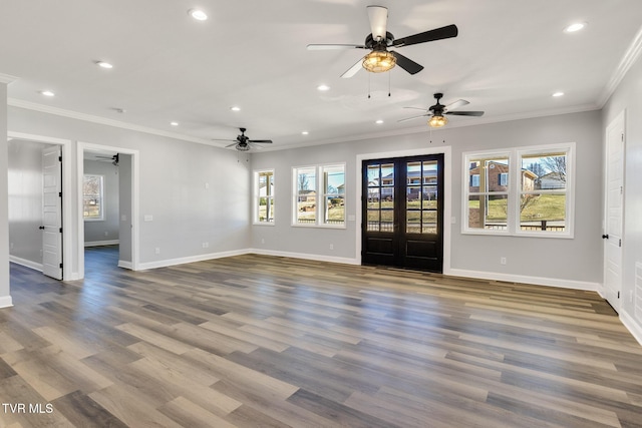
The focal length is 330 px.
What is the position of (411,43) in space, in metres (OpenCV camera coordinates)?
(0.75, -1.40, 2.67)

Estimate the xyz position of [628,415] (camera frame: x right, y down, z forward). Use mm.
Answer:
(1934, 1268, 2047)

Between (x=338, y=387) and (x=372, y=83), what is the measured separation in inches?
141

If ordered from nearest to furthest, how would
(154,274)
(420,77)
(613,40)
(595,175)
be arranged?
(613,40) → (420,77) → (595,175) → (154,274)

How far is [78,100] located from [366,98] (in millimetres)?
4408

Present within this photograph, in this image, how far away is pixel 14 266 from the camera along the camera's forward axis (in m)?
7.00

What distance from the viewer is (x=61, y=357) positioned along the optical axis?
2787 mm

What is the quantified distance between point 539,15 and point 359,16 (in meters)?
1.51

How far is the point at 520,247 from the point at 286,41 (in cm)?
510

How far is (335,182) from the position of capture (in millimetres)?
7961

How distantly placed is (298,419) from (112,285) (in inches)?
187

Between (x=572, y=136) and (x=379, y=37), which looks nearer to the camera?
(x=379, y=37)

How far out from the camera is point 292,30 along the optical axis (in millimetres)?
3016

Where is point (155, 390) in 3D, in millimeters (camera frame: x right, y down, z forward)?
(-1166, 1247, 2299)

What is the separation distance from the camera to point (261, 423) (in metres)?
1.95

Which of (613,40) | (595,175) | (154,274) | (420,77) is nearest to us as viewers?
(613,40)

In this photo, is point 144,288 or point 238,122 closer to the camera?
point 144,288

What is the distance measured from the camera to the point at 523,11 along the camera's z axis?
2.70 m

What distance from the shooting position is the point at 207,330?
3.46m

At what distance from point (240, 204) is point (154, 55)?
562cm

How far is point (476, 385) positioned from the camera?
2.38 m

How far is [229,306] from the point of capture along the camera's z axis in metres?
4.30

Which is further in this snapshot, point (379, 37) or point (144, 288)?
point (144, 288)
